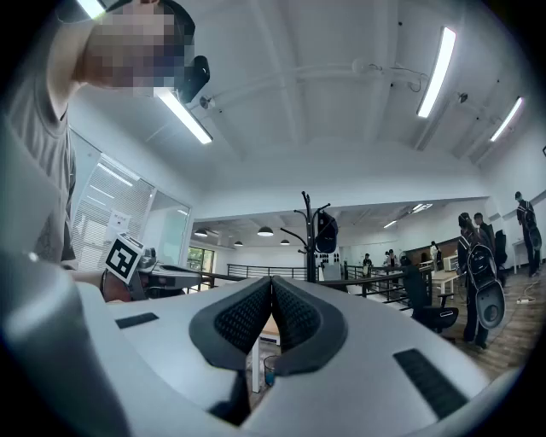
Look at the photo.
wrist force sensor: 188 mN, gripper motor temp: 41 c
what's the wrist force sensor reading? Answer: 188 mN
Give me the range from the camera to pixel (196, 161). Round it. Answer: 2.7m
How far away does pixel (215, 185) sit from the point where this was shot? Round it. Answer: 3.0m
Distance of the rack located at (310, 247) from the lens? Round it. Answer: 0.7m
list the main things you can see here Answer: gripper, people, coat rack, railing, ceiling lights, office chair
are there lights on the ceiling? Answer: yes, there are
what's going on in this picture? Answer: a fisheye view past a gripper's closed fingers into a bright indoor space, with someone close by on the left and several people farther back on the right.
